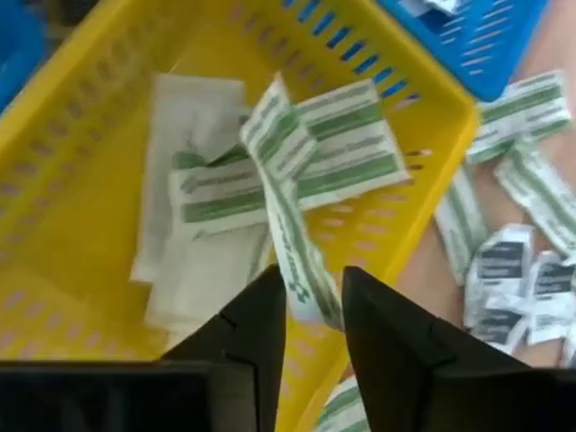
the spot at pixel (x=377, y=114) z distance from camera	15.0 cm
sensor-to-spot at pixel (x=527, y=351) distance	22.6 cm
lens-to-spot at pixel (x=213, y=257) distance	14.0 cm
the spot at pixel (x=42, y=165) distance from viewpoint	11.3 cm
